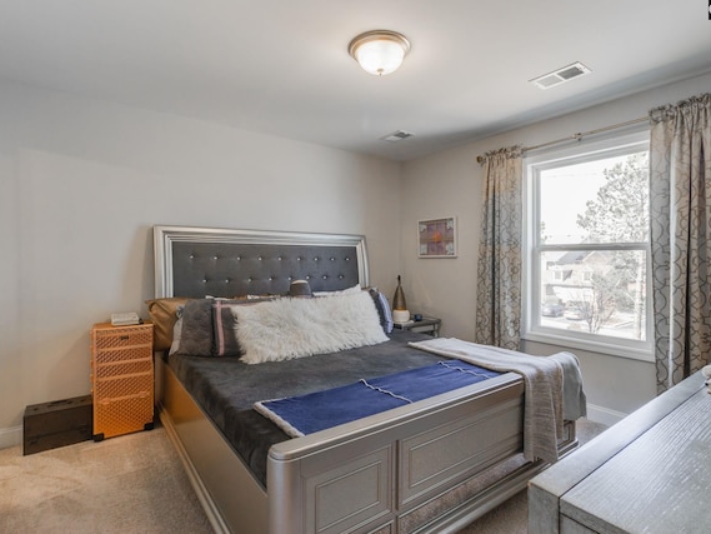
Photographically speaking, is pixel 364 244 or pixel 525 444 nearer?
pixel 525 444

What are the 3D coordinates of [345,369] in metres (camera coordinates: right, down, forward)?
(-0.06, 0.62, 2.24)

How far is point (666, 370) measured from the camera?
2.53m

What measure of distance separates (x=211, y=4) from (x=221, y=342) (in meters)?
1.89

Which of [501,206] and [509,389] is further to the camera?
[501,206]

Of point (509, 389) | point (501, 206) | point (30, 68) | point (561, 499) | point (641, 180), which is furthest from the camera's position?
point (501, 206)

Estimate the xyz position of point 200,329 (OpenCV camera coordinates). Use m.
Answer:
(-1.04, 0.42, 2.48)

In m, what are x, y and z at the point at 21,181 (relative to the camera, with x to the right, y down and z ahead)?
(-2.27, -0.58, 2.49)

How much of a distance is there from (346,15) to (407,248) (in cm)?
290

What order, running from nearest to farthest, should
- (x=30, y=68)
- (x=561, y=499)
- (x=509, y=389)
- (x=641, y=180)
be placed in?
(x=561, y=499)
(x=509, y=389)
(x=30, y=68)
(x=641, y=180)

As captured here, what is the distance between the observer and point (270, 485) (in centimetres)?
121

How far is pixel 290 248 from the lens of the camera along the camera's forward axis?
359 centimetres

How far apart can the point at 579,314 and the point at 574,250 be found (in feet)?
1.74

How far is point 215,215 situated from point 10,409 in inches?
77.3

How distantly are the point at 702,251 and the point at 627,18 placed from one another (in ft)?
4.95

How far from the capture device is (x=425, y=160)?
428cm

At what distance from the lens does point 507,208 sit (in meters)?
3.37

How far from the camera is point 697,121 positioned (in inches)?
95.4

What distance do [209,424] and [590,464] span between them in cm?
165

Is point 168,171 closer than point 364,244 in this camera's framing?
Yes

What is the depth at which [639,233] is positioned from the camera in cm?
281

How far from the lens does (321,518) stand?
1275 millimetres

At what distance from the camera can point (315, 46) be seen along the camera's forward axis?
6.88 ft
